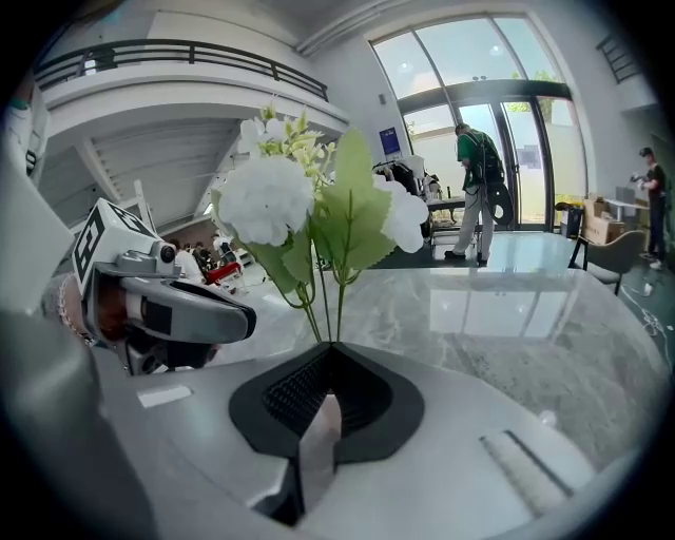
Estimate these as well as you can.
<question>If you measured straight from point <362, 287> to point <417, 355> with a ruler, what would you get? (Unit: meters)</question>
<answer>The distance is about 0.279 m.</answer>
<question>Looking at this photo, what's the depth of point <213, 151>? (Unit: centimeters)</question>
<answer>Close to 195.9 cm.</answer>
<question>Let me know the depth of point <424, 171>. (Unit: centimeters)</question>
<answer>The camera is 223.6 cm from point <424, 171>.</answer>
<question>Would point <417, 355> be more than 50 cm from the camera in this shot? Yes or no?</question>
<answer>No.</answer>
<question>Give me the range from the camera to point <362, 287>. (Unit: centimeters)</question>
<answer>Approximately 49.2 cm.</answer>
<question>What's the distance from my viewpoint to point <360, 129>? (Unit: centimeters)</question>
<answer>Its depth is about 249.8 cm.</answer>
